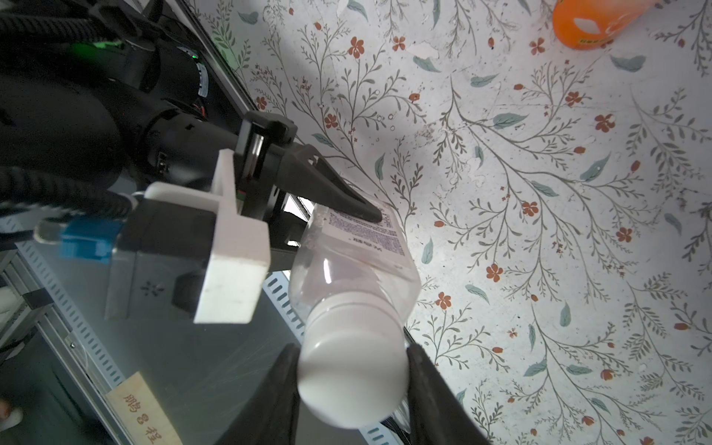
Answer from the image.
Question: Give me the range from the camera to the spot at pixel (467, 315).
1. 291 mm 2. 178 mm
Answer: 1

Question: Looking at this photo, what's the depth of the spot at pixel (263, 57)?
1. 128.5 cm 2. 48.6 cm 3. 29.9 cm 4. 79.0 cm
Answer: 3

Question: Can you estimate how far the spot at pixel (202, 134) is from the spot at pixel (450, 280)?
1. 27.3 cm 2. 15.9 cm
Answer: 1

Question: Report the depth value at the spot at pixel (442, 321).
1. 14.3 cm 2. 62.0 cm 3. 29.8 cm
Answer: 3

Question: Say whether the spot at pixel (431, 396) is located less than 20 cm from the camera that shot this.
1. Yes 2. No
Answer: 1

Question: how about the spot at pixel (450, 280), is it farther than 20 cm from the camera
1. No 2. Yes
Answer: 2

